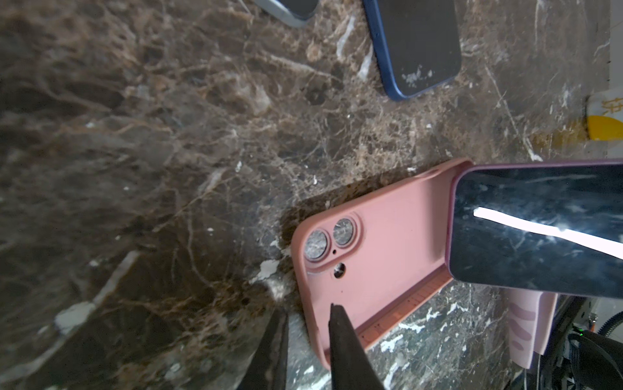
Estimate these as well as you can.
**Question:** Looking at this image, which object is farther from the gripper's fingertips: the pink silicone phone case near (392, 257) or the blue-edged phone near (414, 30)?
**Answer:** The blue-edged phone

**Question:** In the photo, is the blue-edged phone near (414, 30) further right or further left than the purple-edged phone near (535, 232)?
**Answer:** Left

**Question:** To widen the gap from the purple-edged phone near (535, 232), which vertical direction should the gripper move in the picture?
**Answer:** Down

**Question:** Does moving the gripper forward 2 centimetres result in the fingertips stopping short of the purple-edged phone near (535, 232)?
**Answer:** Yes

